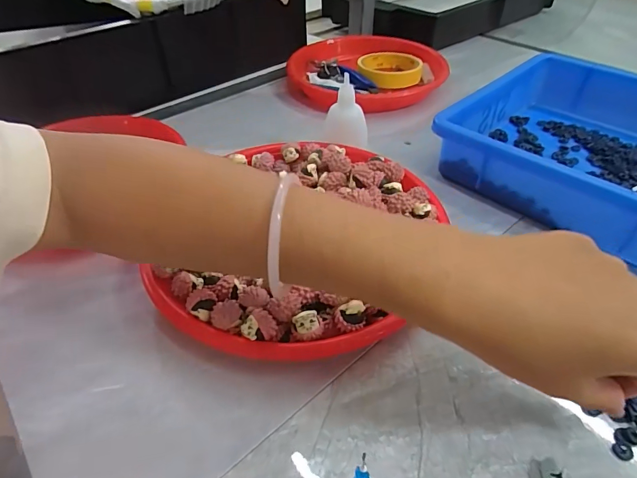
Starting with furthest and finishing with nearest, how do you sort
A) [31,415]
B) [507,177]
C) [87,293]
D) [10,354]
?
[507,177], [87,293], [10,354], [31,415]

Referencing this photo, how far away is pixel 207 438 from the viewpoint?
0.747ft

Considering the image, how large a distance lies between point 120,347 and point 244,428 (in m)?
0.10

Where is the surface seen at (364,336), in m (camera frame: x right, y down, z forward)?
(0.028, 0.059, 0.246)

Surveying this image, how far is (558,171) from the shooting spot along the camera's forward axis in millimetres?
311

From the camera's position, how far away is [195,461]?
0.719 feet

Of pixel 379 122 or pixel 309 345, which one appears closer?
pixel 309 345

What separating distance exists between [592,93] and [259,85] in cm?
42.5

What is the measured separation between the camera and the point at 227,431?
231 millimetres

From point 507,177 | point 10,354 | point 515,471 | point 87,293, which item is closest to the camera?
point 515,471

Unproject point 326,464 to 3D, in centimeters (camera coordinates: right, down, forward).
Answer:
(0.4, 12.1, 21.7)

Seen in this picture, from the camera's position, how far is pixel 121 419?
239 mm

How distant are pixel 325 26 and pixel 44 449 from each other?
0.82 meters

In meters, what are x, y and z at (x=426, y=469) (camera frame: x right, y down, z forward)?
(0.057, 0.123, 0.215)

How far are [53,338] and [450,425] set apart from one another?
10.50 inches

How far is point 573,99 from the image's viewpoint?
1.598 feet

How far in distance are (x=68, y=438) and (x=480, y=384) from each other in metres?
0.24

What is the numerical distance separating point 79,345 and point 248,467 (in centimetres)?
14.7

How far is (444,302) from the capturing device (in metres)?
0.16

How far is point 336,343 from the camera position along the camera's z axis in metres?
0.24

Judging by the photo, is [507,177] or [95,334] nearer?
[95,334]

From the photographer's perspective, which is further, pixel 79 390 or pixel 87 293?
pixel 87 293

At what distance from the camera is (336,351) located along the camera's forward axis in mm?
241
